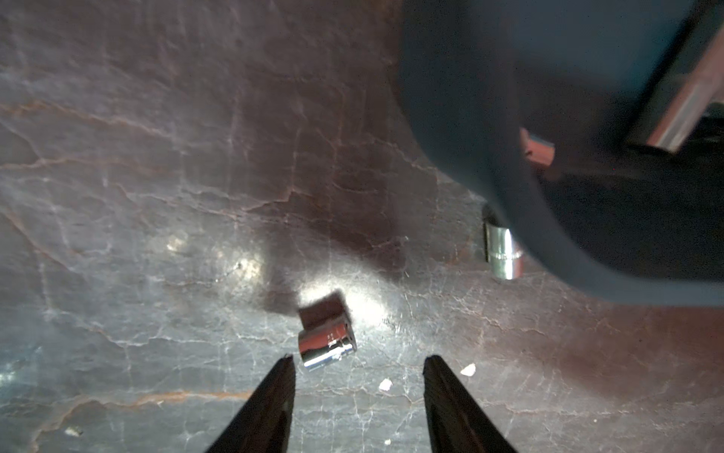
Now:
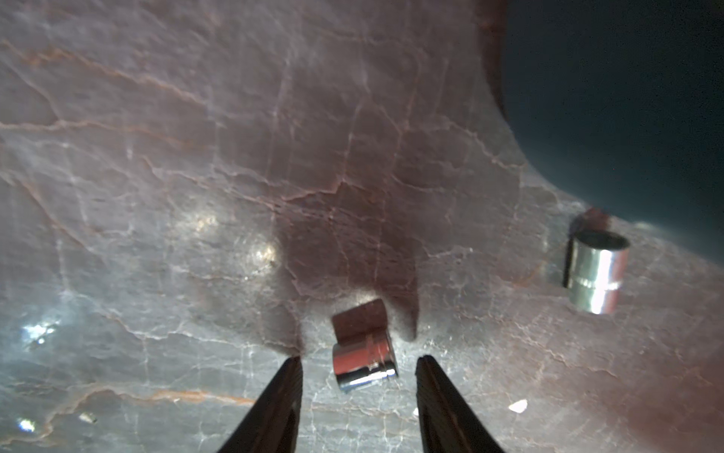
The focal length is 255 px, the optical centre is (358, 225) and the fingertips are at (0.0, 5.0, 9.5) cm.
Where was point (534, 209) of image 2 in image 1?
[452, 201]
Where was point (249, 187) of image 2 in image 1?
[212, 202]
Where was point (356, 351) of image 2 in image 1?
[319, 336]
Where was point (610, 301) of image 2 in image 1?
[516, 267]
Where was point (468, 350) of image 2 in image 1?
[417, 324]
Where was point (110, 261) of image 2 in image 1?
[91, 278]
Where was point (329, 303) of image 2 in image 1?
[292, 295]
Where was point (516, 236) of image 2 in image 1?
[441, 223]
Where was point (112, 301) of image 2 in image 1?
[94, 315]
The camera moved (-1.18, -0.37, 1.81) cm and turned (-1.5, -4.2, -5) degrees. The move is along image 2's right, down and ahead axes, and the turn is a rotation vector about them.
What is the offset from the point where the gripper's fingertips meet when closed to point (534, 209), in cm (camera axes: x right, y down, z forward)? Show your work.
In image 1: (452, 201)
Lens distortion: small
Corrected for the turn = (452, 201) rotated by (1.5, 4.2, 5) degrees = (476, 203)
Disparity in x = 476 - 534 = -58 px
Pixels from centre = 476 - 358 = 118 px
Depth = (focal length × move right - pixels from centre × move ahead) / disparity = (255 × (-1.18) - 118 × 1.81) / (-58) = (-300.9 - 213.58) / (-58) = -514.48 / (-58) = 8.9 cm
Right of the camera = (x - centre x) × depth / focal length = (534 - 358) × 8.9 / 255 = 6.1 cm
Down from the camera = (y - centre y) × depth / focal length = (209 - 225) × 8.9 / 255 = -0.6 cm
From the fingertips = (right, down, depth) - fingertips = (6.1, -0.6, 8.9) - (0.0, 5.0, 9.5) = (6.1, -5.6, -0.6) cm
If I closed now, would that point be between the fingertips? no
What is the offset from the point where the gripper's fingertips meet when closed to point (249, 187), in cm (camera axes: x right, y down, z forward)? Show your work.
In image 1: (212, 202)
Lens distortion: small
Corrected for the turn = (212, 202) rotated by (1.5, 4.2, 5) degrees = (238, 185)
Disparity in x = 238 - 249 = -11 px
Pixels from centre = 238 - 358 = -120 px
Depth = (focal length × move right - pixels from centre × move ahead) / disparity = (255 × (-1.18) - (-120) × 1.81) / (-11) = (-300.9 - (-217.2)) / (-11) = -83.7 / (-11) = 7.6 cm
Right of the camera = (x - centre x) × depth / focal length = (249 - 358) × 7.6 / 255 = -3.2 cm
Down from the camera = (y - centre y) × depth / focal length = (187 - 225) × 7.6 / 255 = -1.1 cm
From the fingertips = (right, down, depth) - fingertips = (-3.2, -1.1, 7.6) - (0.0, 5.0, 9.5) = (-3.2, -6.1, -1.9) cm
If I closed now, would that point be between the fingertips? no
